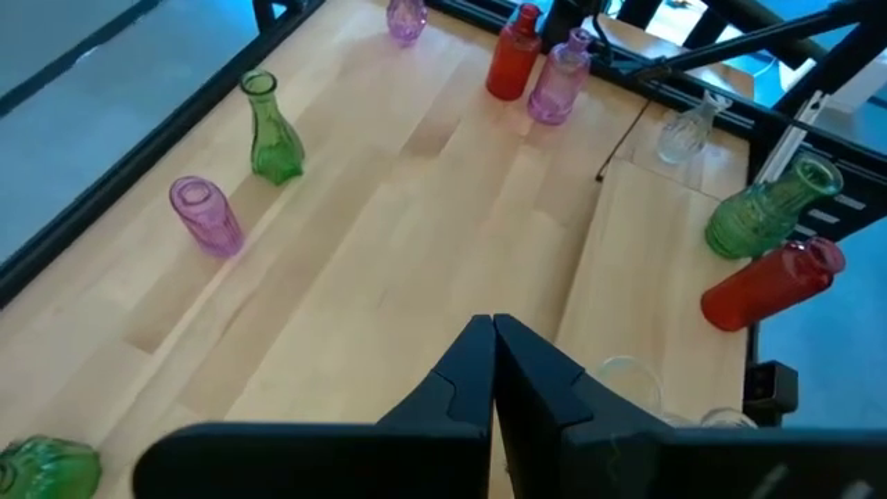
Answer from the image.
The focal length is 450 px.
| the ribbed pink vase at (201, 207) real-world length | 9.1 centimetres |
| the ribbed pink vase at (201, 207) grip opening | 4.5 centimetres |
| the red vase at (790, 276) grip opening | 5.0 centimetres |
